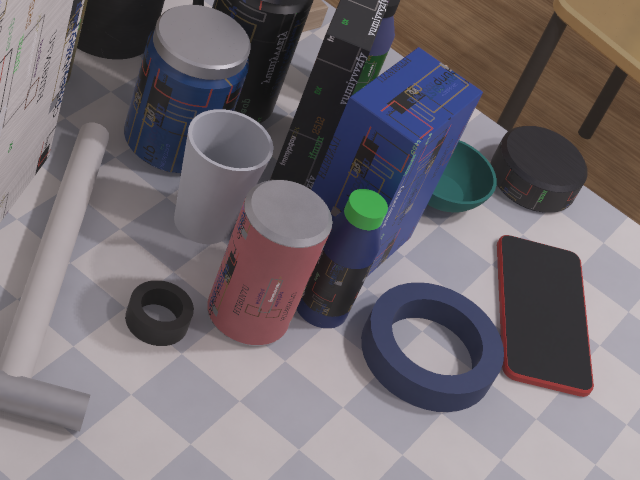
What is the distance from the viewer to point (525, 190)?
4.242ft

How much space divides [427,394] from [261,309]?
0.476ft

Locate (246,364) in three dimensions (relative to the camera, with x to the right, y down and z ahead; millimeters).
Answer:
(-56, 94, 1090)

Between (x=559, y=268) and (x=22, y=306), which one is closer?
(x=22, y=306)

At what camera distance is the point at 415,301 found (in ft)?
3.795

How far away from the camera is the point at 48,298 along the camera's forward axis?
104.6 centimetres

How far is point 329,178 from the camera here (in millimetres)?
1119

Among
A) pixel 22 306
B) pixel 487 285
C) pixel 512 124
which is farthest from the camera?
pixel 512 124

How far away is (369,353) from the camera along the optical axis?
1121 mm

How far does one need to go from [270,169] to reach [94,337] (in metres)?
0.256

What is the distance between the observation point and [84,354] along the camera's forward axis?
3.450ft

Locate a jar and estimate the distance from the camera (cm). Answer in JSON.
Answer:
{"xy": [184, 80], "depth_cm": 113.1}

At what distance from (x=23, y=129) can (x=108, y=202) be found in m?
0.127

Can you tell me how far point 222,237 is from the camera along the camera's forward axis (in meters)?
1.164

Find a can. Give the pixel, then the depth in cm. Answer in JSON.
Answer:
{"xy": [539, 169], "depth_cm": 129.7}

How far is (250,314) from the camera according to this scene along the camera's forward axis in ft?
3.521

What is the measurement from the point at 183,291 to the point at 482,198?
0.985 feet

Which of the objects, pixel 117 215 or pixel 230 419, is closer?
pixel 230 419

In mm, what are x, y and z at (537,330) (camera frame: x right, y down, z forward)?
(180, 75, 1195)
